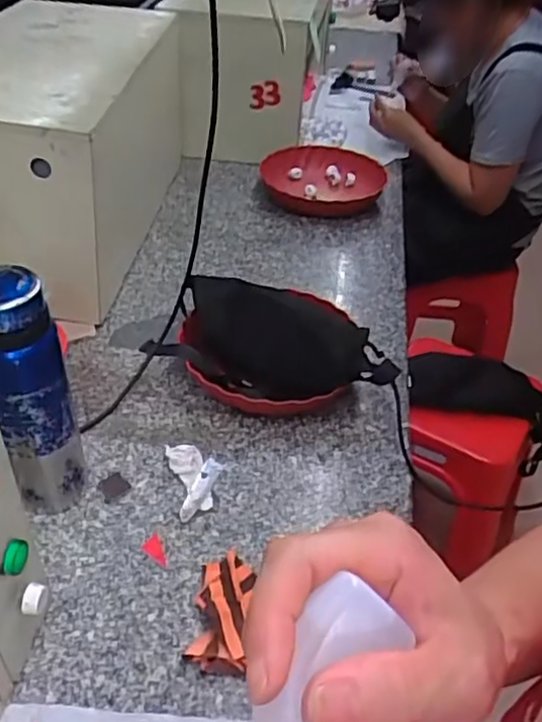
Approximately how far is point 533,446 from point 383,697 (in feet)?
3.959

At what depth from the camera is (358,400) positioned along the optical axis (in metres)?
0.886

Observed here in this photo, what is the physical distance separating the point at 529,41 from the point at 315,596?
1.466m

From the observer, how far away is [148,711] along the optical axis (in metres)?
0.566

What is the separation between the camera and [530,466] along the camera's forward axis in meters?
1.317

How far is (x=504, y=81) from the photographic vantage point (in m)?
1.315

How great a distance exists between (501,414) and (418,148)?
0.671 meters

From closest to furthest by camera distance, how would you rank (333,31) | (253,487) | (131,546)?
(131,546), (253,487), (333,31)

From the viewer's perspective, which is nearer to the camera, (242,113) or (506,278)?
(242,113)

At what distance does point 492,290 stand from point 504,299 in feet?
0.222

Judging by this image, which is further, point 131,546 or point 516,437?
point 516,437

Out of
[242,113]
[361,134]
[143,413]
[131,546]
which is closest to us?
[131,546]

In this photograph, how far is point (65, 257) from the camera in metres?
0.905

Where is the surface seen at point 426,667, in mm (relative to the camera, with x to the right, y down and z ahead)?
(45, 88, 189)

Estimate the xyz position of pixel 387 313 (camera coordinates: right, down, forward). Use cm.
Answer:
(18.2, -7.3, 104.3)

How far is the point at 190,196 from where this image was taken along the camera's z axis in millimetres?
1317

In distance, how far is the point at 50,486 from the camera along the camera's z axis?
69.5 cm

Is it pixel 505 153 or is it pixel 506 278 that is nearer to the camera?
pixel 505 153

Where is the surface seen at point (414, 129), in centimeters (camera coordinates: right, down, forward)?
(33.1, -53.5, 156.4)

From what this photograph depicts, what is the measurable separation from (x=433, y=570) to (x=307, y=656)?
56 millimetres

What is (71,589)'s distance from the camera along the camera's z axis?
2.134 feet

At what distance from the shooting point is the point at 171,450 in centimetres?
77.2

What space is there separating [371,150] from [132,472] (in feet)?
3.473
